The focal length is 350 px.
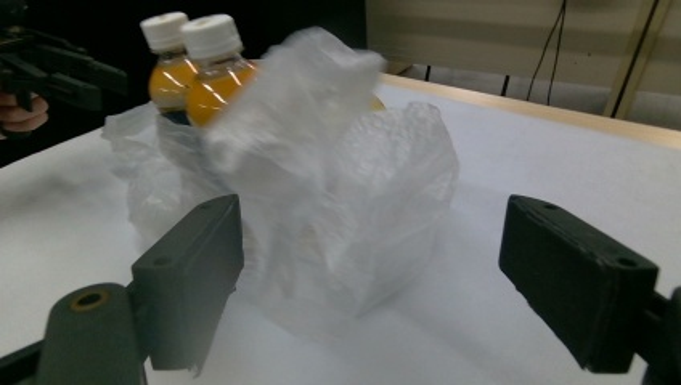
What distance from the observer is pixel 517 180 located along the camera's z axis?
0.297 metres

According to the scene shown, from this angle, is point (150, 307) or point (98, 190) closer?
point (150, 307)

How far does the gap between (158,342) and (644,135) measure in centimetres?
44.2

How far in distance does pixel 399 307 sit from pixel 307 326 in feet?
0.196

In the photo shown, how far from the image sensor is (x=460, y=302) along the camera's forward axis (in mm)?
219

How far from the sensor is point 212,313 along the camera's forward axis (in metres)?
0.078

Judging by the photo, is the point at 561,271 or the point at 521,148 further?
the point at 521,148

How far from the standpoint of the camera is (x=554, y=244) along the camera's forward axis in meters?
0.078

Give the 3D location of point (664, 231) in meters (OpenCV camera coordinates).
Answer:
(0.220, 0.027, 0.235)

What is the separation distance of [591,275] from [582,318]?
0.011m

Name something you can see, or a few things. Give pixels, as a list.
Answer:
- bag (338,210)

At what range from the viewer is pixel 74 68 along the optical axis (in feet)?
1.205

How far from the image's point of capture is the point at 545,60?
1300 millimetres

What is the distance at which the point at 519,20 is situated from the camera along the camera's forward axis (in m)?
1.273

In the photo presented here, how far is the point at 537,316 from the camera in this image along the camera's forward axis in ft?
0.669

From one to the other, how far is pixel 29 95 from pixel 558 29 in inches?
57.64

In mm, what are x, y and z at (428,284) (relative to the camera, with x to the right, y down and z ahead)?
(59, 62, 232)

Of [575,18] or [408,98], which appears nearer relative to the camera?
[408,98]
